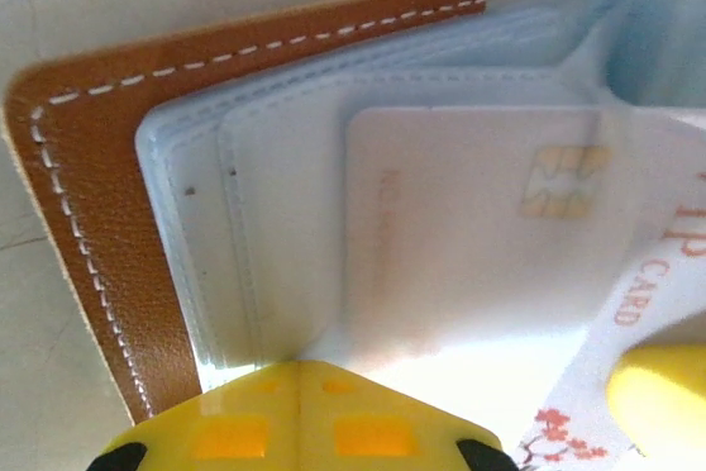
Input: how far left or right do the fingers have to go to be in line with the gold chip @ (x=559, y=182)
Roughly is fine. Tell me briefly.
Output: Probably 4 centimeters right.
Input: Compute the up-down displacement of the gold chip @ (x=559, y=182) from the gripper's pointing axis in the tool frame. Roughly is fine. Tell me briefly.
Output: 4 centimeters up relative to the gripper axis.
